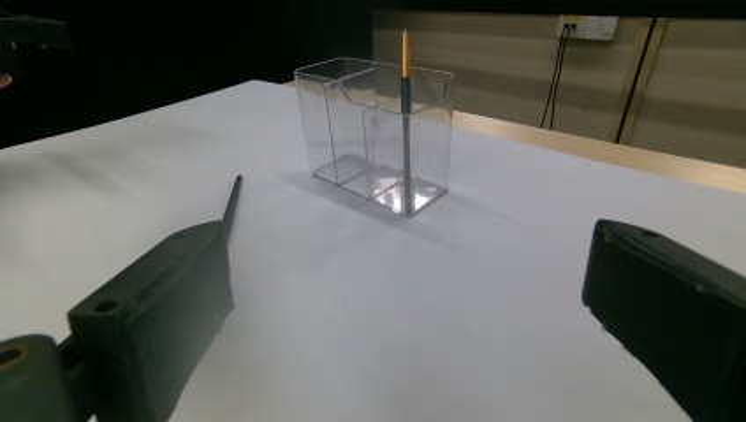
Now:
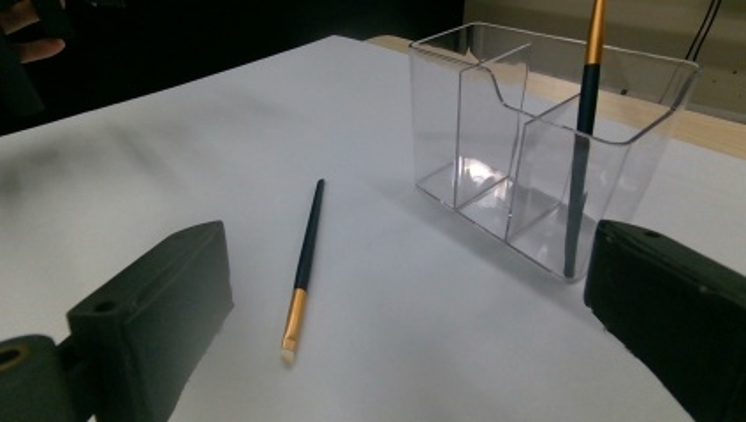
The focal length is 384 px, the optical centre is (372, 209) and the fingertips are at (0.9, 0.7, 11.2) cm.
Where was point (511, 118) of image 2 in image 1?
[358, 112]
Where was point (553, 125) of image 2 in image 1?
[383, 111]
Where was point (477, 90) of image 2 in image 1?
[336, 97]
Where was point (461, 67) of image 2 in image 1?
[325, 83]
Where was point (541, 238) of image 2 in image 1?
[392, 194]
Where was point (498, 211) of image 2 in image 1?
[366, 182]
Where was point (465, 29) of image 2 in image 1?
[334, 63]
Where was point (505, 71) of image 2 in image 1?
[360, 95]
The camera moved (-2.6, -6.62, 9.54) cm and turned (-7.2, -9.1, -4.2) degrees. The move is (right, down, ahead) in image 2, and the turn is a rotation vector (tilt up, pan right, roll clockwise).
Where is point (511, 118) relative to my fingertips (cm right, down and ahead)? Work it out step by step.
In image 1: (358, 112)
Lens distortion: small
Without the rotation = (358, 112) rotated by (7.2, 9.1, 4.2) degrees = (429, 59)
Disparity in x = 429 - 511 = -82 px
Pixels from centre = 429 - 372 = 57 px
Depth = (focal length * move right - pixels from centre * move ahead) / disparity = (384 * (-2.6) - 57 * 9.54) / (-82) = (-998.4 - 543.78) / (-82) = -1542.18 / (-82) = 18.8 cm
Right of the camera = (x - centre x) * depth / focal length = (511 - 372) * 18.8 / 384 = 6.8 cm
Down from the camera = (y - centre y) * depth / focal length = (118 - 209) * 18.8 / 384 = -4.5 cm
Offset = (right, down, depth) - fingertips = (6.8, -4.5, 18.8) - (0.9, 0.7, 11.2) = (5.9, -5.2, 7.6) cm
Would closing now pinch that exact spot? no
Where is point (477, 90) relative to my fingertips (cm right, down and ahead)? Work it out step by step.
In image 1: (336, 97)
Lens distortion: small
Without the rotation = (336, 97) rotated by (7.2, 9.1, 4.2) degrees = (407, 42)
Disparity in x = 407 - 477 = -70 px
Pixels from centre = 407 - 372 = 35 px
Depth = (focal length * move right - pixels from centre * move ahead) / disparity = (384 * (-2.6) - 35 * 9.54) / (-70) = (-998.4 - 333.9) / (-70) = -1332.3 / (-70) = 19.0 cm
Right of the camera = (x - centre x) * depth / focal length = (477 - 372) * 19.0 / 384 = 5.2 cm
Down from the camera = (y - centre y) * depth / focal length = (90 - 209) * 19.0 / 384 = -5.9 cm
Offset = (right, down, depth) - fingertips = (5.2, -5.9, 19.0) - (0.9, 0.7, 11.2) = (4.3, -6.6, 7.8) cm
Would closing now pinch that exact spot? no
